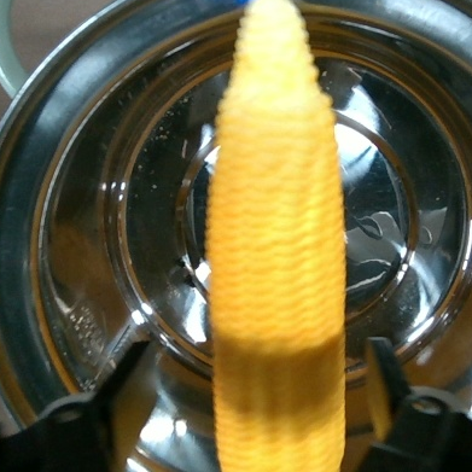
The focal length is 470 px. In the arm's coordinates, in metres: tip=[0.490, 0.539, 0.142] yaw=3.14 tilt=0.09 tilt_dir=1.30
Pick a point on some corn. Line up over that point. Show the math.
Corn: pixel (273, 255)
Spot straight below the gripper: (263, 354)
Offset right in the image: about 0.005 m
Offset up in the image: about 0.039 m
Image right, in the arm's axes = (cos(yaw), sin(yaw)) = (cos(3.14), sin(3.14)) = (-1.000, 0.002)
Image up, in the arm's axes = (-sin(yaw), cos(yaw)) = (-0.002, -1.000)
Move = offset right * image right + offset up * image up = 0.005 * (-1.000, 0.002) + 0.039 * (-0.002, -1.000) = (-0.005, -0.039) m
New position = tip + move = (0.490, 0.539) + (-0.005, -0.039) = (0.485, 0.500) m
Distance to move = sqrt((-0.005)^2 + (-0.039)^2) = 0.039 m
Lined up before moving (within 0.02 m)? 0.039 >= 0.02, so no
